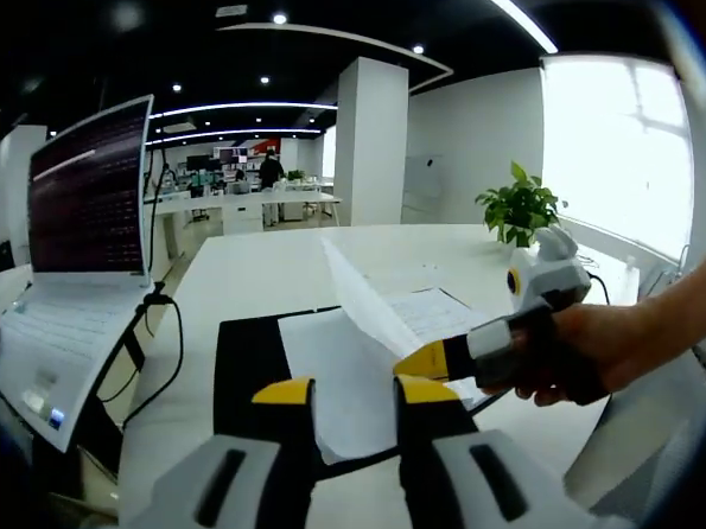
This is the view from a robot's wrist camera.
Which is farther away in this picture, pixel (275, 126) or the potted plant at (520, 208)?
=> pixel (275, 126)
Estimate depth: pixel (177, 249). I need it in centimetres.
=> 262.2
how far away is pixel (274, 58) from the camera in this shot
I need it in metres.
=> 2.661
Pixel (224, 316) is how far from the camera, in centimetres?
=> 43.3
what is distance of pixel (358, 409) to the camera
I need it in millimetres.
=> 258
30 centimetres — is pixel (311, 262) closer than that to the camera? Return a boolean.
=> False
